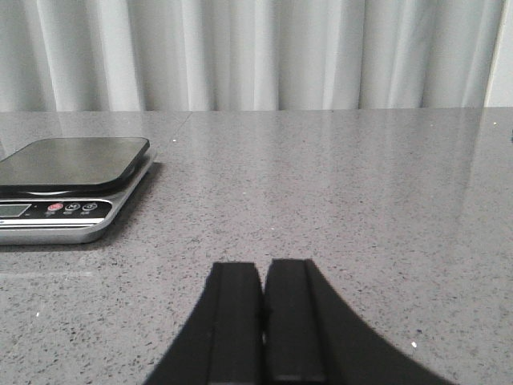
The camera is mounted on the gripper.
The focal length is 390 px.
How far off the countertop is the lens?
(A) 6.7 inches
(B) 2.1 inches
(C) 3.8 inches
(A) 6.7 inches
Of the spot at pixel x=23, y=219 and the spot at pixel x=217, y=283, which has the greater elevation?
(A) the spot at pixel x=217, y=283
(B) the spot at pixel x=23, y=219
(A) the spot at pixel x=217, y=283
